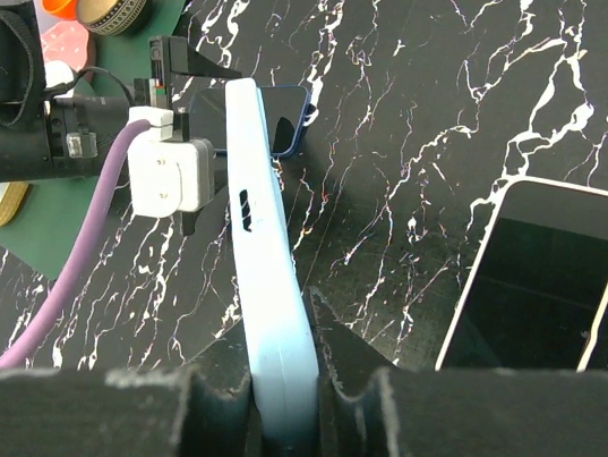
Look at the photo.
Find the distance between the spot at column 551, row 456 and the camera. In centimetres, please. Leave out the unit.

3

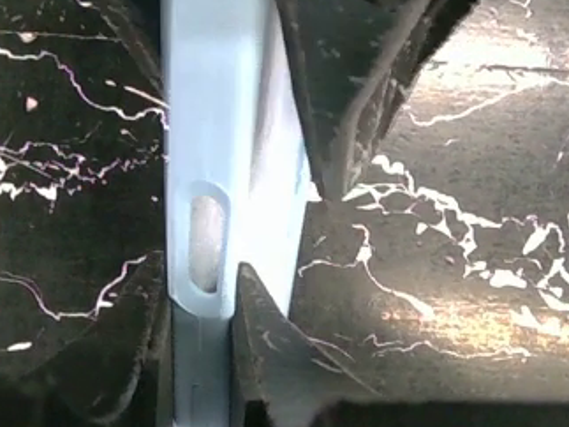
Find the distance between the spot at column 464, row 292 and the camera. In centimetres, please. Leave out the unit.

30

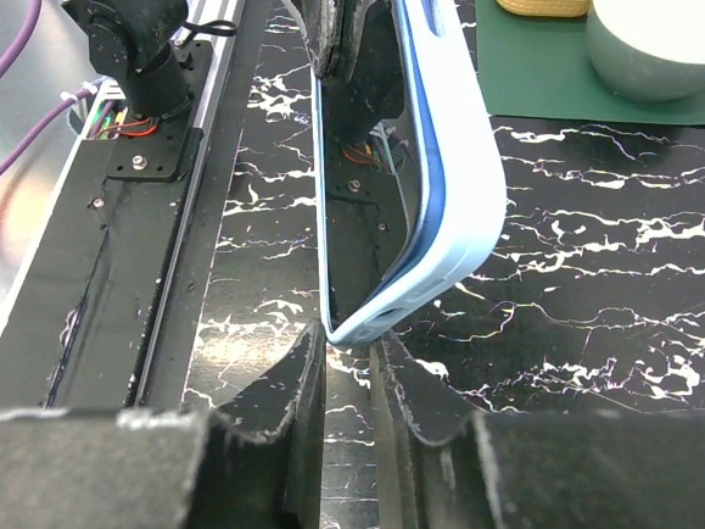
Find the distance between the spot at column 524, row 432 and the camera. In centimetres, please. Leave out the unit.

3

